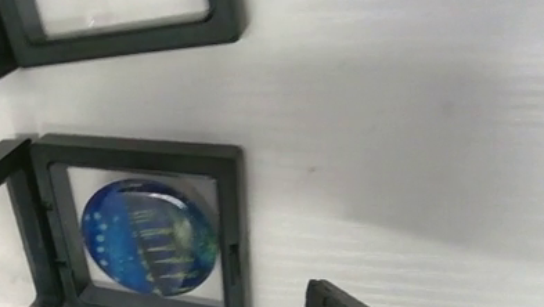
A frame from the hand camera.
[request] Estimate, in the real 3D scene, the distance from pixel 269,40 to pixel 317,188. Report lengths in m. Return JSON.
[reply] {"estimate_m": 0.043}
[request] Estimate, in the real 3D scene, the distance from pixel 263,266 to pixel 483,268. Report lengths in m. Return JSON.
[reply] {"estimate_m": 0.062}
[request] Estimate, in the real 3D scene, the distance from pixel 71,108 to pixel 262,201. Report lengths in m. Return JSON.
[reply] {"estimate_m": 0.065}
[request] What depth does the camera see pixel 76,36 at in m? Return JSON.
[reply] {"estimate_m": 0.161}
[request] Estimate the distance between the camera and pixel 263,266. Report lengths in m. Return JSON.
[reply] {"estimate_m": 0.190}
